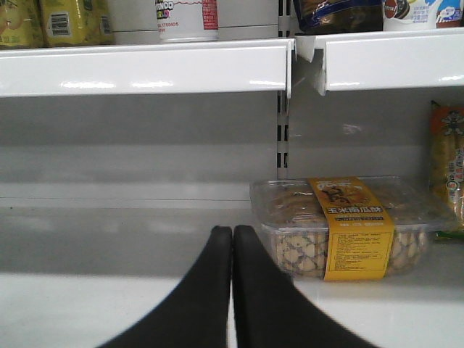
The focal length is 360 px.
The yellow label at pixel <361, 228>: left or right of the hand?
Right
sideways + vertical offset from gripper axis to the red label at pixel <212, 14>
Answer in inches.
0.6 inches to the left, 3.1 inches up
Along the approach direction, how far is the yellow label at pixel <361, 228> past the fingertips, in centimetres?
25.4 centimetres
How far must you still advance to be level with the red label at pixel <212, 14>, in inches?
9.0 inches
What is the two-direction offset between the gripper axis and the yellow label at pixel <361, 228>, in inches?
5.9 inches to the right, 5.8 inches down
